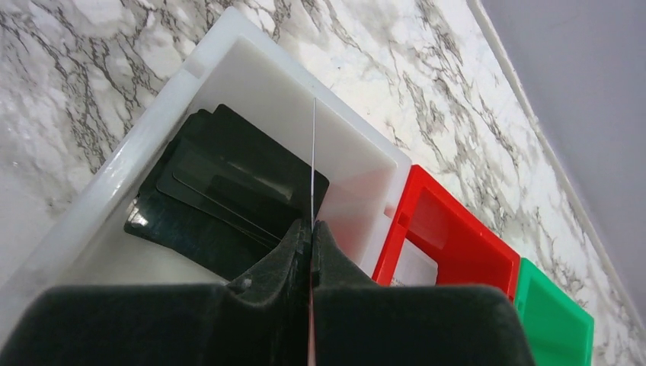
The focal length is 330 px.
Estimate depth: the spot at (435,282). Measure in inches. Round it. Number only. 10
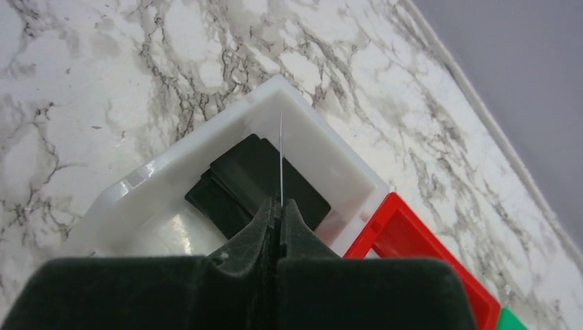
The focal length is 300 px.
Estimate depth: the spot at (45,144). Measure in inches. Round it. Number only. 9
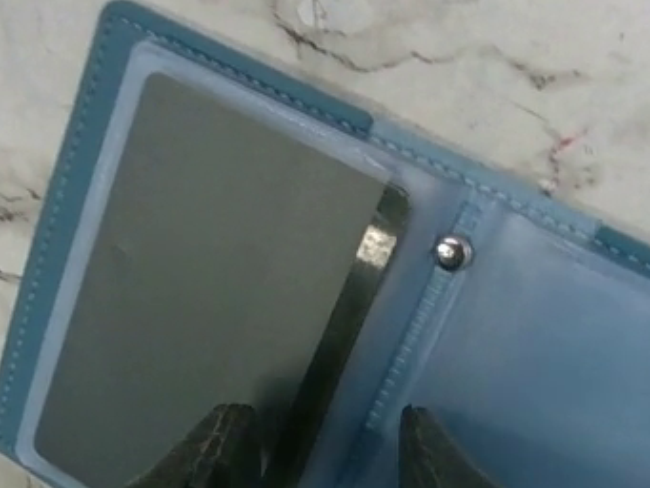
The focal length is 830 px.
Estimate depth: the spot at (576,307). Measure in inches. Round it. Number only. 6
